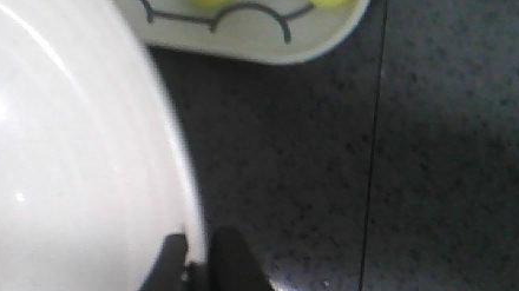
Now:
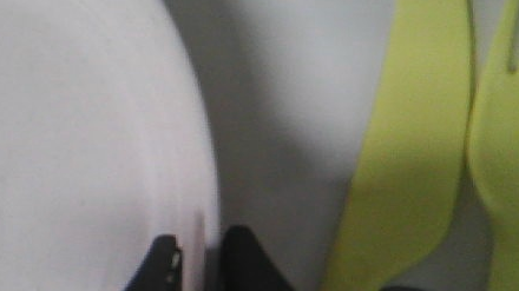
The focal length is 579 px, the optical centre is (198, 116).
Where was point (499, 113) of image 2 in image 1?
out of view
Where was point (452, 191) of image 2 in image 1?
out of view
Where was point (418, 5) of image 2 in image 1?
out of view
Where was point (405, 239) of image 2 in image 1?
out of view
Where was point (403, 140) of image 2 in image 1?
out of view
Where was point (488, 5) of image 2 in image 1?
out of view
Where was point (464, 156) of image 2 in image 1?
out of view
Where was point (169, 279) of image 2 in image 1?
on the gripper
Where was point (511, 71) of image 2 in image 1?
out of view
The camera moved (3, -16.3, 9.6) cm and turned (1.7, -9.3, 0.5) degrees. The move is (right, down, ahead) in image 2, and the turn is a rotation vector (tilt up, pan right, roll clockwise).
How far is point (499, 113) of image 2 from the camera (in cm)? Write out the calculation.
In image 1: out of view, so can't triangulate
Estimated depth ≈ 12.6 cm
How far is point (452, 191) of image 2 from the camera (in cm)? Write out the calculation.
In image 1: out of view, so can't triangulate
Estimated depth ≈ 12.9 cm
